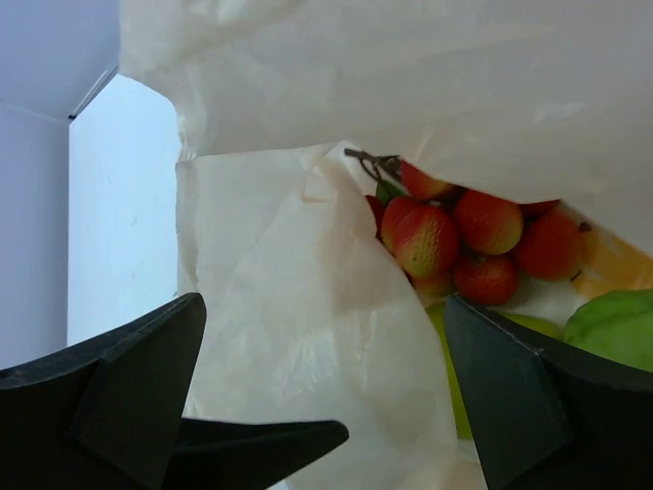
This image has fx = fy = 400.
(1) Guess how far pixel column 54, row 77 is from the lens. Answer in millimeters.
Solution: 762 mm.
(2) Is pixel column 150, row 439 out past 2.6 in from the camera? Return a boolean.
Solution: True
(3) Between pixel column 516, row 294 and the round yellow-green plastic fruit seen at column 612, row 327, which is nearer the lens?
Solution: The round yellow-green plastic fruit seen at column 612, row 327.
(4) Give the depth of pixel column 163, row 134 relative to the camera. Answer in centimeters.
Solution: 58.1 cm.
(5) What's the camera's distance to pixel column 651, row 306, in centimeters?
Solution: 16.7 cm.
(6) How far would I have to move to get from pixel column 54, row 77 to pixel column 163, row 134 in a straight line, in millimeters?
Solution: 374 mm.
